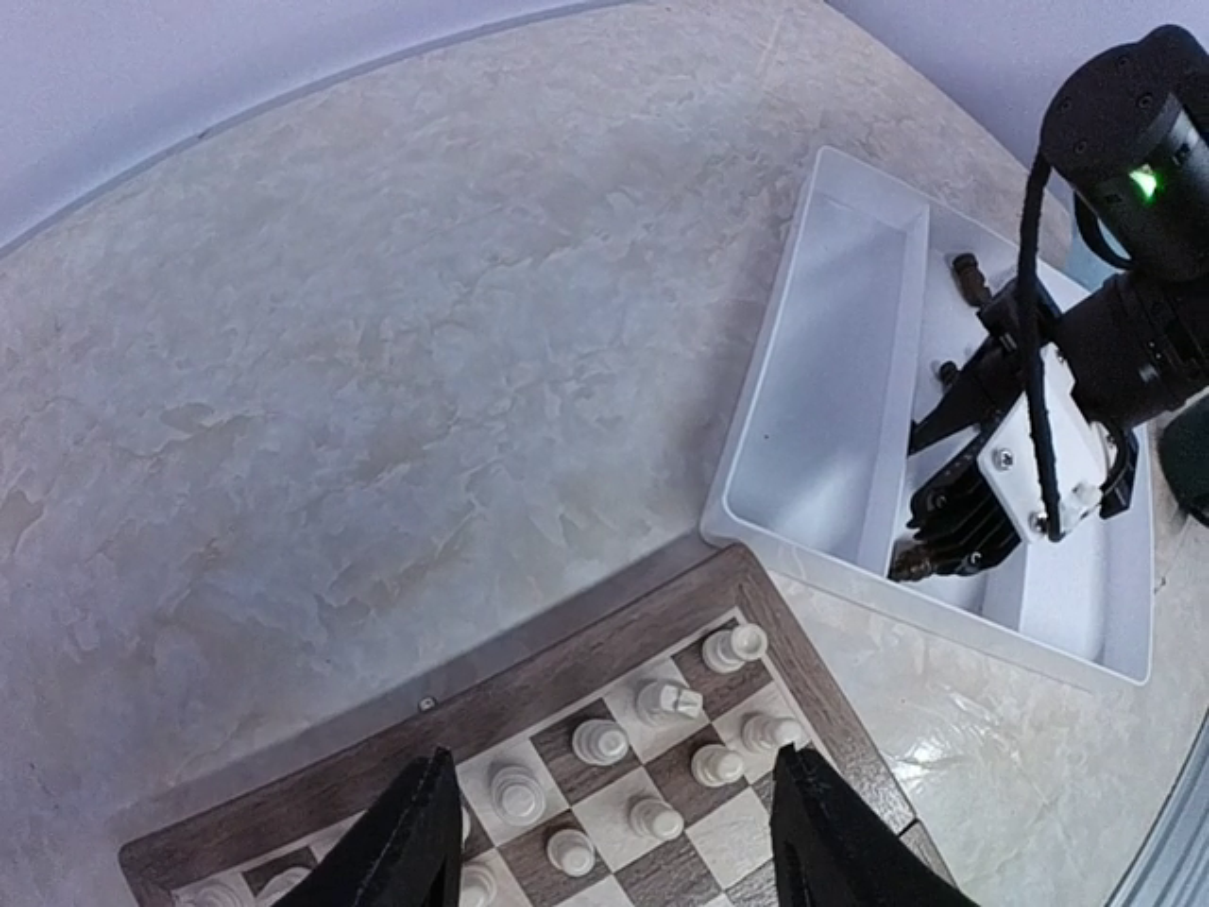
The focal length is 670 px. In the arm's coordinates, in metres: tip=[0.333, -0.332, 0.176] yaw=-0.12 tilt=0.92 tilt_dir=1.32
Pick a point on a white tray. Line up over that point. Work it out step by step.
White tray: at (817, 480)
Going straight down, the gripper lands at: (549, 770)
Gap right in the picture ≈ 0.129 m
Gap up in the picture ≈ 0.128 m
Picture right, in the arm's axes = (cos(yaw), sin(yaw)) = (cos(-0.12), sin(-0.12)) = (0.993, -0.120)
Picture up, in the arm's axes = (-sin(yaw), cos(yaw)) = (0.120, 0.993)
Move = gap right × picture right + gap up × picture up = 0.129 × (0.993, -0.120) + 0.128 × (0.120, 0.993) = (0.143, 0.112) m
New position = tip + move = (0.333, -0.332) + (0.143, 0.112) = (0.476, -0.220) m
Distance to move = √(0.143² + 0.112²) = 0.182 m
Lined up before moving (within 0.02 m)? 0.182 ≥ 0.02, so no
